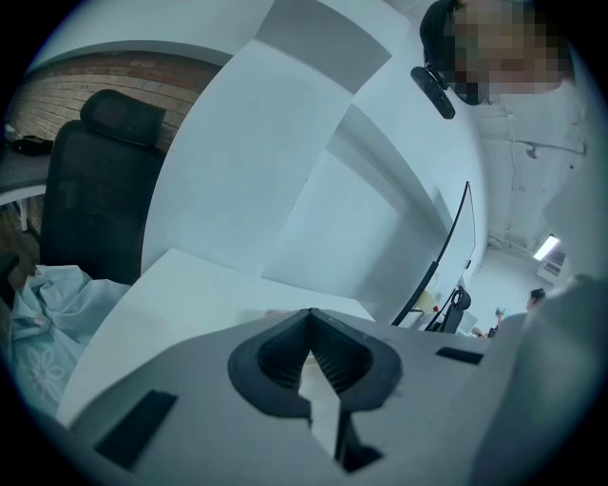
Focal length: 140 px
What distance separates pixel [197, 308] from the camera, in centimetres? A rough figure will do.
Around 23 centimetres
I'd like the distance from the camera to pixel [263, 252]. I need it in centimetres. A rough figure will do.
Around 44 centimetres
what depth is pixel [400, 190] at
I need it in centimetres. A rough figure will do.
Around 77 centimetres
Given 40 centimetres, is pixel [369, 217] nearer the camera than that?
No
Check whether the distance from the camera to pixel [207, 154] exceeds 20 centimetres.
Yes
